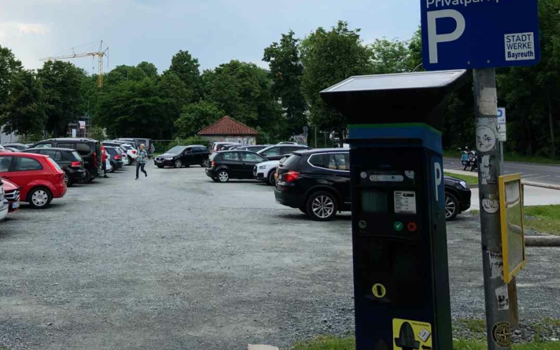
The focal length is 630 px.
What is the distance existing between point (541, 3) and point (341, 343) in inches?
2057

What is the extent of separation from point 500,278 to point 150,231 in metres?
10.0

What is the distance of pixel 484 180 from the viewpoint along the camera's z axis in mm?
3590

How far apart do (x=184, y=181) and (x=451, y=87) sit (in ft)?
85.0

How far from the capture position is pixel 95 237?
1212 centimetres

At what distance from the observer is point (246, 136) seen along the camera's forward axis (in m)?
67.1

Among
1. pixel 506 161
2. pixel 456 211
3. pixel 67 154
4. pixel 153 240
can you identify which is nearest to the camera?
pixel 153 240

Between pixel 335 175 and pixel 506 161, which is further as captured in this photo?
pixel 506 161

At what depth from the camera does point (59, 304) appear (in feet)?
23.5

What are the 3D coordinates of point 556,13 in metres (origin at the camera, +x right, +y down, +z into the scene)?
(23.13, -13.56, 52.65)

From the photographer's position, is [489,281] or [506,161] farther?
[506,161]

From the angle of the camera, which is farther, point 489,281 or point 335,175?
point 335,175

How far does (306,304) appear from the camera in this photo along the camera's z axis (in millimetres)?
7118

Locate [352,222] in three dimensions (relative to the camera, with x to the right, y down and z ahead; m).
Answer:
(0.47, 0.31, 4.08)

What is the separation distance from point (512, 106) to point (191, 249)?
166ft

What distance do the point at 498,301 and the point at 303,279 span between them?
5027 millimetres

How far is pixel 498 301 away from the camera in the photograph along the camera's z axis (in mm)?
3605

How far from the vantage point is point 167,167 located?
1707 inches

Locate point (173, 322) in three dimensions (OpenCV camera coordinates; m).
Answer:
(-1.08, 1.50, 6.41)

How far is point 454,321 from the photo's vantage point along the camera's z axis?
6.34 metres

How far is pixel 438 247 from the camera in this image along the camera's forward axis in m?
3.99

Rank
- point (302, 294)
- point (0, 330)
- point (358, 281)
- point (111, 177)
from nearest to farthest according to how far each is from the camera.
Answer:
point (358, 281) → point (0, 330) → point (302, 294) → point (111, 177)

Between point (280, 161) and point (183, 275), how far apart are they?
9.81 meters
